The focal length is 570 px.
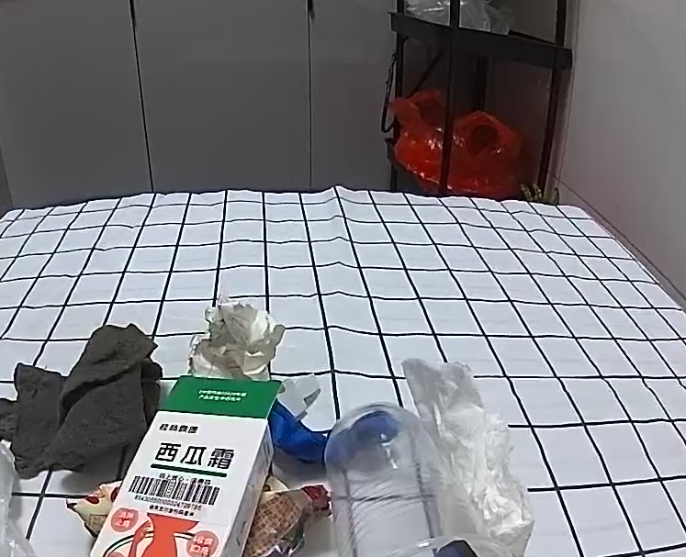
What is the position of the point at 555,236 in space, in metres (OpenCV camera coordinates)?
(0.227, -0.053, 0.573)

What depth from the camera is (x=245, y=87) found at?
1.137 meters

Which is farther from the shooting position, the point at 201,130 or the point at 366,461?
the point at 201,130

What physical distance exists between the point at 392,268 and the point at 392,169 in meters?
0.798

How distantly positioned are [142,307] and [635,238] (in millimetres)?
620

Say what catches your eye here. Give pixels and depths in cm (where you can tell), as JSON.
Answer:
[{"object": "green-and-white carton", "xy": [177, 518], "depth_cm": 18.2}, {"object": "paper ball", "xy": [237, 339], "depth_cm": 27.9}, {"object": "grey rag", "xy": [81, 404], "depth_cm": 24.8}, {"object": "black shelf rack", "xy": [522, 50], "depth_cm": 79.0}, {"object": "checked cloth", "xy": [476, 294], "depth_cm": 44.7}, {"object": "clear plastic cup", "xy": [379, 528]}]

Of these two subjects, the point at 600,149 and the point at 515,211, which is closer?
the point at 515,211

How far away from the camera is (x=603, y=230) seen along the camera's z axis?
608 mm

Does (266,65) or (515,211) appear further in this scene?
(266,65)

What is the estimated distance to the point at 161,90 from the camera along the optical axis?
1114 mm

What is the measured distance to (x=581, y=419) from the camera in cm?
32.6

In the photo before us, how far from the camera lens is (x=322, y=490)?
0.245 meters

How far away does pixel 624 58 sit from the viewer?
660mm

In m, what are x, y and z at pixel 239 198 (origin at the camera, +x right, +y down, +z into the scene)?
(-0.105, -0.085, 0.581)

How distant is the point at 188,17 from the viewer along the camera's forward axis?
3.432ft

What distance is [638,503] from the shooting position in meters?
0.269

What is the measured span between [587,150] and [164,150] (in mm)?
849

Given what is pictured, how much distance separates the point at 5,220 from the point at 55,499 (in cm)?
42.4
